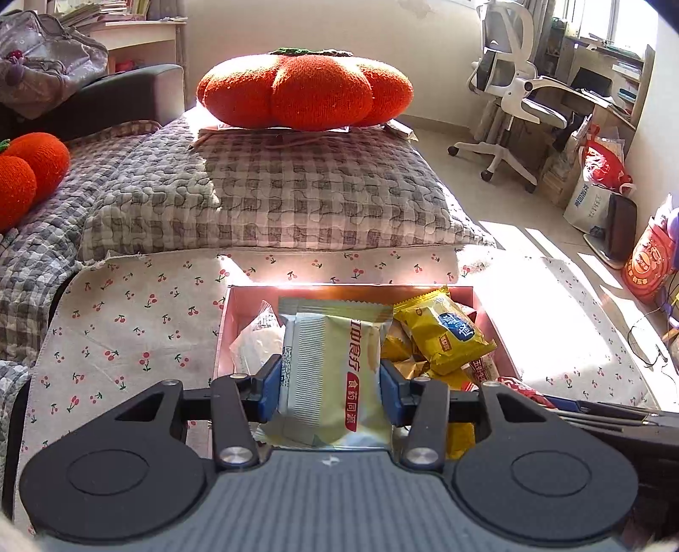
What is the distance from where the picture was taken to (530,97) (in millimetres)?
1376

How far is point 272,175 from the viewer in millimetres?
389

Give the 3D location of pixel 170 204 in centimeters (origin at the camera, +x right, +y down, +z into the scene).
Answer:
(-19.5, -10.6, 34.3)

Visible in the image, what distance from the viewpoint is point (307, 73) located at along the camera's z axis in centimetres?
34.3

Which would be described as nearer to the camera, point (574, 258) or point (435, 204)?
point (435, 204)

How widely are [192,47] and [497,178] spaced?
203.8 cm

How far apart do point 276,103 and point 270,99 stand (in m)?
0.01

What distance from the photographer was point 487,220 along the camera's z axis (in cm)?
118.9

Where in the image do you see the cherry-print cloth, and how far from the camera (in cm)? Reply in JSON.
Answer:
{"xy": [127, 323], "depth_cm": 27.9}

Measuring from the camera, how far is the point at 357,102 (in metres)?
0.37

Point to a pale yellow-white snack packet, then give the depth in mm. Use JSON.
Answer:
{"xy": [335, 374], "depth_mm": 141}

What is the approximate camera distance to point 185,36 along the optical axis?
4.443ft

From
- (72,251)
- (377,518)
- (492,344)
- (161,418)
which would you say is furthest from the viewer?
(72,251)

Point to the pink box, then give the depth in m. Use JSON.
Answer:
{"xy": [484, 306], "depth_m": 0.295}

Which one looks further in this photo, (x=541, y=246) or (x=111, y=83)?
(x=541, y=246)

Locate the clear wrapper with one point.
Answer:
[255, 344]

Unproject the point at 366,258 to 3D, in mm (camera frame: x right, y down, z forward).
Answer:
(44, -39, 381)

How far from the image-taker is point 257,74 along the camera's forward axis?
0.35m

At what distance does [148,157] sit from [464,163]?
171.1 centimetres

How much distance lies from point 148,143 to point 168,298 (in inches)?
12.73

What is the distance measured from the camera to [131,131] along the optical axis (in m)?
0.54
